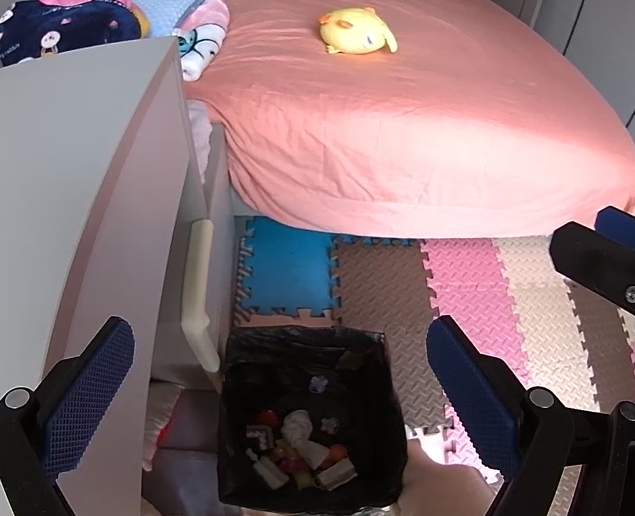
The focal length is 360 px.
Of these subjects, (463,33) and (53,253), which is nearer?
(53,253)

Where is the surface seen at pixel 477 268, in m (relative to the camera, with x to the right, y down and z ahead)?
(0.524, 0.043, 1.111)

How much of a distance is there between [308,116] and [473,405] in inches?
30.10

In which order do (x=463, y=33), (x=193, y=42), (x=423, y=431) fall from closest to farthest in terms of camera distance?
(x=193, y=42) < (x=423, y=431) < (x=463, y=33)

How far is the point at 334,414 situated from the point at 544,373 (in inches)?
26.20

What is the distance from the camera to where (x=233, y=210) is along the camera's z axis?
96.2 centimetres

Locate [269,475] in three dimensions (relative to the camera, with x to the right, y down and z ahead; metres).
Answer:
(-0.094, 0.487, 0.698)

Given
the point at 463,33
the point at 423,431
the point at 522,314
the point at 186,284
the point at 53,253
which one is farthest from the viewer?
the point at 463,33

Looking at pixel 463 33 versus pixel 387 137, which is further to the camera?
pixel 463 33

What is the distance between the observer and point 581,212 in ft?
3.384

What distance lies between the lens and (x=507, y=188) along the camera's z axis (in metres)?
0.936

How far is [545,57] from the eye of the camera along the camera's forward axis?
45.21 inches

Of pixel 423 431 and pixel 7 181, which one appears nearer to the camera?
pixel 7 181

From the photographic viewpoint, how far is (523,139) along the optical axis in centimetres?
81.8

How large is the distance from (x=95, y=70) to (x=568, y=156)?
112.0 cm

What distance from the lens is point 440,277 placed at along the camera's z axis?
1080 millimetres

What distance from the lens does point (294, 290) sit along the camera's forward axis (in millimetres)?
1026

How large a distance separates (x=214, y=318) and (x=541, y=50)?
169.0cm

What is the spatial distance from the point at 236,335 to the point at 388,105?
0.606 m

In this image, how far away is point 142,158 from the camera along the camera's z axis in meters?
0.273

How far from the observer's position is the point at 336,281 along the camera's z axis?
1.044 metres

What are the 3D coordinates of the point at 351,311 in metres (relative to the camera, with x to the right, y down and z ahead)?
(0.094, 0.148, 0.993)

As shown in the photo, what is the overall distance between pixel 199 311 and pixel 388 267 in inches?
27.48
